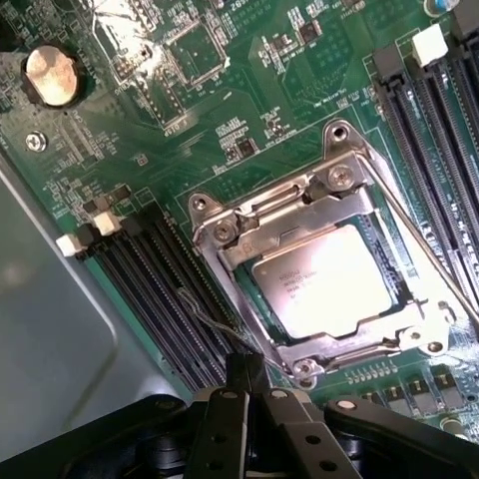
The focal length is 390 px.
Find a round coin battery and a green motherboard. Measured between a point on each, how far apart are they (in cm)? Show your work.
Round coin battery: at (53, 77), depth ≈ 13.9 cm
Green motherboard: at (226, 101), depth ≈ 13.5 cm
Gap across the image ≈ 6.2 cm
Depth gap = 13.9 − 13.5 = 0.4 cm
Total distance = √(gap across the image² + depth gap²) = √(6.2² + 0.4²) = 6.2 cm
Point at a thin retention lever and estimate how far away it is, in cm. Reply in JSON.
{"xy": [455, 289], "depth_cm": 14.4}
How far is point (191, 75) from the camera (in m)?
0.134
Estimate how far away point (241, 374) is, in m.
0.126
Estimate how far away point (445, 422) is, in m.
0.170
